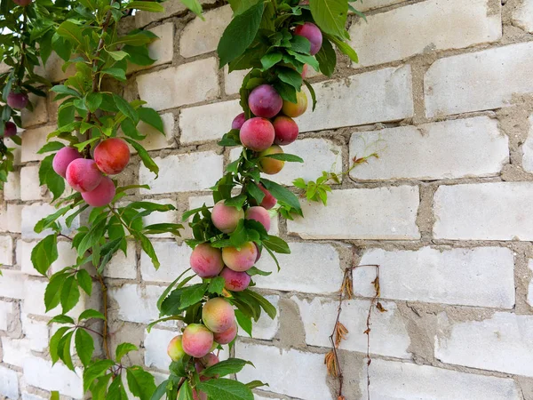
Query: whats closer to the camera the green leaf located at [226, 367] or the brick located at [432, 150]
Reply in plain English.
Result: Between the green leaf located at [226, 367] and the brick located at [432, 150], the one closer to the camera is the green leaf.
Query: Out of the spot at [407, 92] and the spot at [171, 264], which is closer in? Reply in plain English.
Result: Between the spot at [407, 92] and the spot at [171, 264], the lens is nearest to the spot at [407, 92].
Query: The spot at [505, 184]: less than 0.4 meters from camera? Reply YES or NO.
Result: NO
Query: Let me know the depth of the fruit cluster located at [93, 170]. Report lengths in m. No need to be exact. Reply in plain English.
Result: Measured from the camera, the fruit cluster located at [93, 170] is 0.78 meters away.
